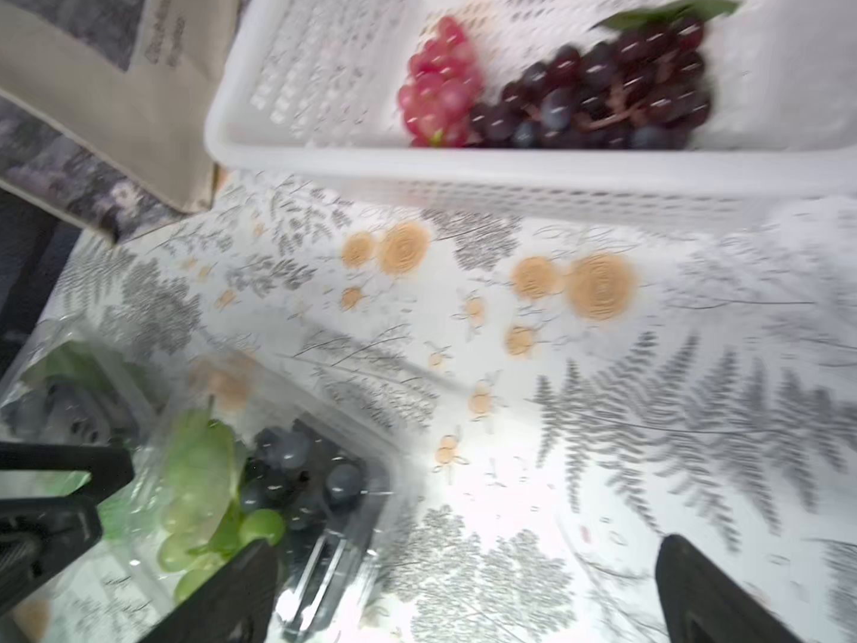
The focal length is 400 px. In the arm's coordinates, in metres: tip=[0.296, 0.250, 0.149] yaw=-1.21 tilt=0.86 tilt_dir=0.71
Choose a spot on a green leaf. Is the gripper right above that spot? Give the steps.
Green leaf: at (649, 15)
Spot straight below the gripper: (557, 515)
Error right in the picture ≈ 0.074 m
Error up in the picture ≈ 0.236 m
Picture right, in the arm's axes = (cos(yaw), sin(yaw)) = (cos(-1.21), sin(-1.21)) = (0.353, -0.936)
Picture up, in the arm's axes = (-sin(yaw), cos(yaw)) = (0.936, 0.353)
Move = error right × picture right + error up × picture up = 0.074 × (0.353, -0.936) + 0.236 × (0.936, 0.353) = (0.247, 0.014) m
Target = tip + move = (0.296, 0.250) + (0.247, 0.014) = (0.543, 0.264) m
Distance to move = √(0.247² + 0.014²) = 0.247 m
Lined up (within 0.02 m)? 0.247 ≥ 0.02, so no
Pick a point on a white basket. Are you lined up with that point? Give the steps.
White basket: at (847, 55)
Spot straight below the gripper: (557, 515)
Error right in the picture ≈ 0.147 m
Error up in the picture ≈ 0.182 m
Picture right, in the arm's axes = (cos(yaw), sin(yaw)) = (cos(-1.21), sin(-1.21)) = (0.353, -0.936)
Picture up, in the arm's axes = (-sin(yaw), cos(yaw)) = (0.936, 0.353)
Move = error right × picture right + error up × picture up = 0.147 × (0.353, -0.936) + 0.182 × (0.936, 0.353) = (0.222, -0.073) m
Target = tip + move = (0.296, 0.250) + (0.222, -0.073) = (0.518, 0.177) m
Distance to move = √(0.222² + (-0.073)²) = 0.234 m
Lined up (within 0.02 m)? 0.234 ≥ 0.02, so no
